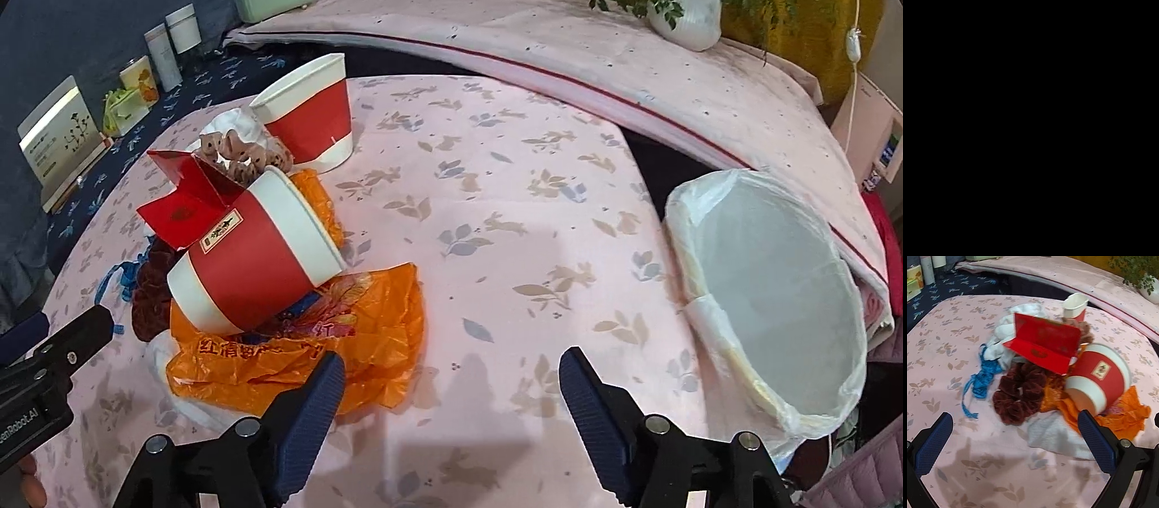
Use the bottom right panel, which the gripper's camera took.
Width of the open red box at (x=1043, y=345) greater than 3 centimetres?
yes
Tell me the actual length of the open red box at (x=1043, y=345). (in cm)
9.2
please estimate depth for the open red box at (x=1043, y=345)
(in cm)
21.2
